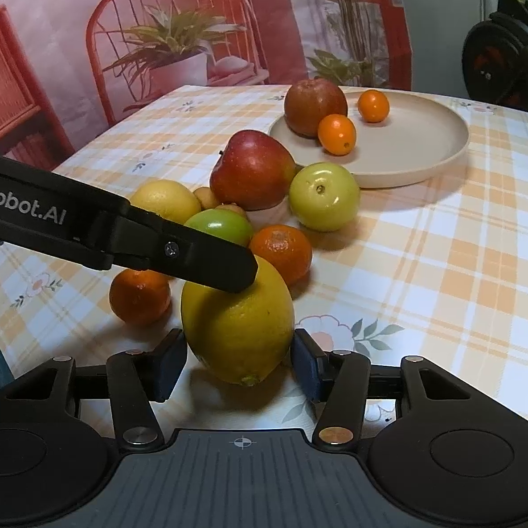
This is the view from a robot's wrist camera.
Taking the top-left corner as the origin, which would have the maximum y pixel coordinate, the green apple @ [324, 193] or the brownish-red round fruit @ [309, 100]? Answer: The green apple
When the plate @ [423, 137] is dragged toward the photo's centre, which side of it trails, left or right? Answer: Right
